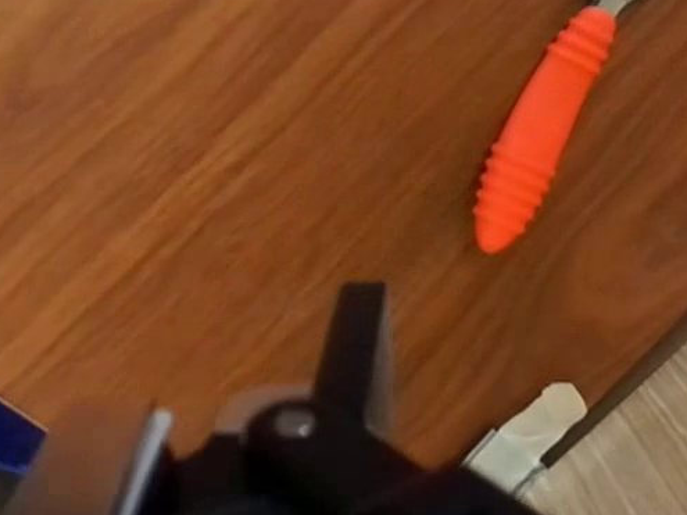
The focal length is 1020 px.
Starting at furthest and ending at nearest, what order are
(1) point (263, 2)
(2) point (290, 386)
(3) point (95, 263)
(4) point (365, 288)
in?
(2) point (290, 386)
(3) point (95, 263)
(1) point (263, 2)
(4) point (365, 288)

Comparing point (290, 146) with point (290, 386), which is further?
point (290, 386)

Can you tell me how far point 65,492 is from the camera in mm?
107

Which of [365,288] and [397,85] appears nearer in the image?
[365,288]

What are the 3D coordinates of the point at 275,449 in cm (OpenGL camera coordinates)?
(-0.7, -2.0, -11.3)

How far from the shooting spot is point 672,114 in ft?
1.076

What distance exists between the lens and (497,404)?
0.360 m

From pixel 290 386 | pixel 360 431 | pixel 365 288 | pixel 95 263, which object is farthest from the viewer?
pixel 290 386

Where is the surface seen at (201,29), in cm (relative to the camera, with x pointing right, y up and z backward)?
(-4.0, 6.6, -30.2)

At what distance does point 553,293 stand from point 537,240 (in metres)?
0.021

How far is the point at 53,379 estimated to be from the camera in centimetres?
33.5

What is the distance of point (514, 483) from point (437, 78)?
0.153m

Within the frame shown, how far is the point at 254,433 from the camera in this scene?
0.116 m

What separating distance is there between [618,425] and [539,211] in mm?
85

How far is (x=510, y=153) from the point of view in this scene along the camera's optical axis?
0.319m

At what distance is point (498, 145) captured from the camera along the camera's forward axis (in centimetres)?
32.1

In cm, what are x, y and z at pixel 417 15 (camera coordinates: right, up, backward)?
(2.2, 7.4, -30.7)

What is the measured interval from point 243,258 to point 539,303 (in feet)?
0.332

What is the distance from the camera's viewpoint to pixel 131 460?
11.0 centimetres

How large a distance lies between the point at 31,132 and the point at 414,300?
0.128m

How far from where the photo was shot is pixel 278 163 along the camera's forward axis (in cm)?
31.9

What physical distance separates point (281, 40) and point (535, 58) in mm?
80
